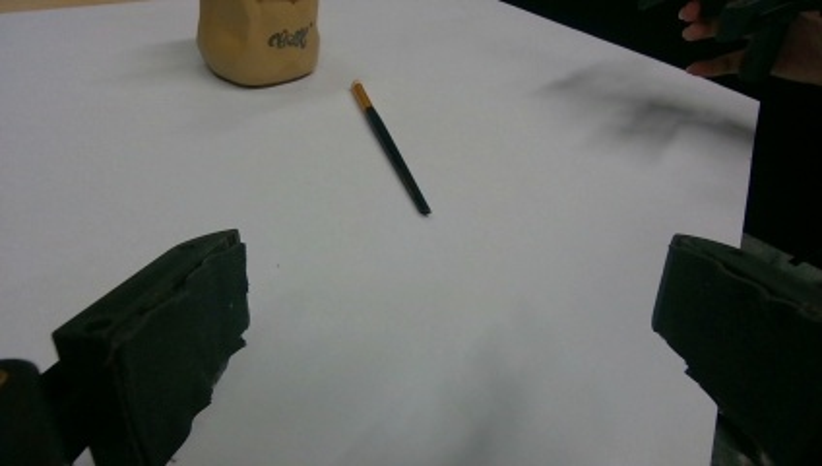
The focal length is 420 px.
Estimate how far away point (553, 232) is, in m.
0.23
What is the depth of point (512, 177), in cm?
27.0
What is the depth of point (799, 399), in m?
0.06
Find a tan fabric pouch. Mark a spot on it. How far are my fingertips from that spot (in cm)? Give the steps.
Where the fingertips would meet: at (449, 257), depth ≈ 11.2 cm
Tan fabric pouch: at (258, 35), depth ≈ 26.8 cm
Ahead = object depth − fingertip depth = 26.8 − 11.2 = 15.6 cm
Right of the fingertips ≈ -10.7 cm
Down from the fingertips ≈ -13.3 cm
Distance = √(ahead² + right² + down²) = √(15.6² + (-10.7)² + (-13.3)²) = 23.1 cm
